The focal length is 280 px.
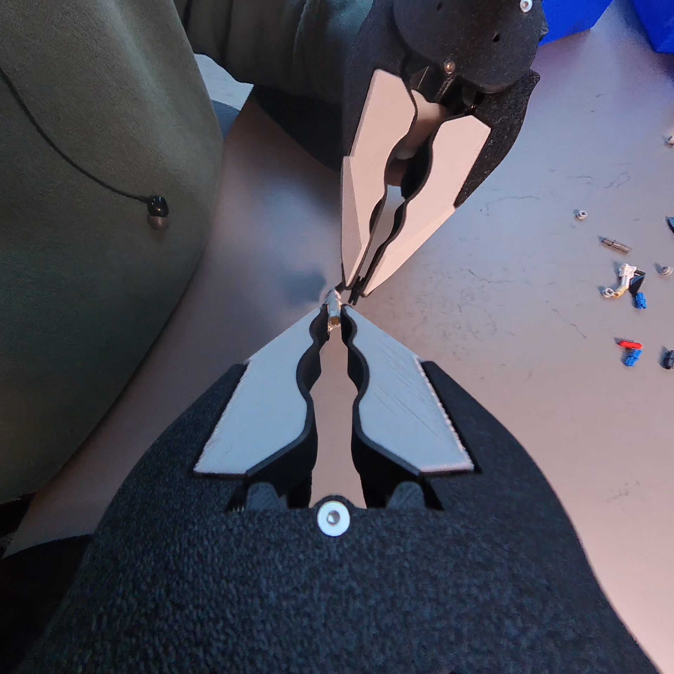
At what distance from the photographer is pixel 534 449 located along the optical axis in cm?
20.0

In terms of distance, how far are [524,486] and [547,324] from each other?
22.2 centimetres

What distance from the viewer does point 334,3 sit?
0.210 metres

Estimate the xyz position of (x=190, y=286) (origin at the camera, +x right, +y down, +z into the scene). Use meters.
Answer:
(-0.123, -0.042, 0.237)

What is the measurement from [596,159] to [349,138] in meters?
0.324

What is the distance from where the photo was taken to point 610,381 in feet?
0.714

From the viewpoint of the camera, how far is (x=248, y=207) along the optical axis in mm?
266

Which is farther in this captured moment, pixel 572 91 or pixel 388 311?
pixel 572 91

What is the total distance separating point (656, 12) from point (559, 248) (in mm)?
393

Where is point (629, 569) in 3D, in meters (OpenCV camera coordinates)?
(0.183, 0.145, 0.177)

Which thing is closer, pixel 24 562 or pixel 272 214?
pixel 24 562

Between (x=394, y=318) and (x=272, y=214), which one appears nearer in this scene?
(x=394, y=318)

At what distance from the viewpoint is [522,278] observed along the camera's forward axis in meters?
0.247

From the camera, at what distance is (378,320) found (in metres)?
0.231

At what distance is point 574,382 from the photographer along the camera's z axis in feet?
0.712

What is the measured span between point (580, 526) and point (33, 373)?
13.17 inches

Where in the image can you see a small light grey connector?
(332,306)

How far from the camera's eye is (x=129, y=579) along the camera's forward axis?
0.147 feet
